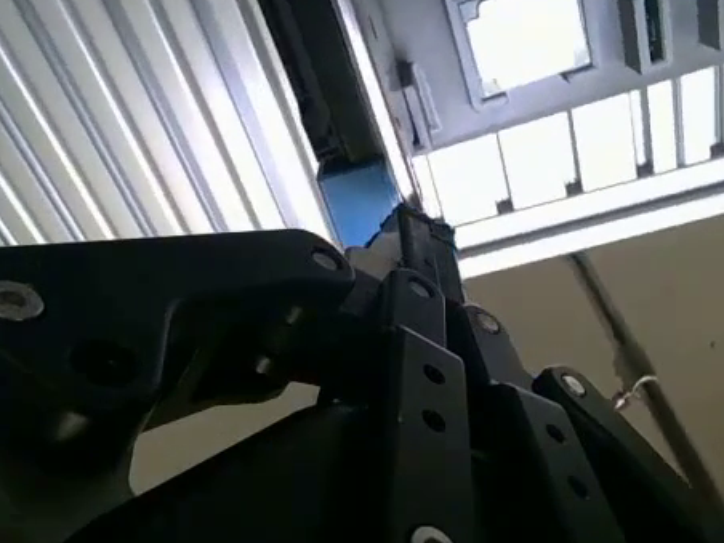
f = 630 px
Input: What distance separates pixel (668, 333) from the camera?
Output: 52.9 inches
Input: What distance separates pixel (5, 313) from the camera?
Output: 2.8 inches
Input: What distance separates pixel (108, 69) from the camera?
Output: 12.7 inches
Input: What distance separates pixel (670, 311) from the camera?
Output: 51.7 inches
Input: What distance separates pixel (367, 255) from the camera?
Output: 5.0 inches
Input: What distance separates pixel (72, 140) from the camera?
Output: 13.4 inches
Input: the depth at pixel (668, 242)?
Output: 48.3 inches
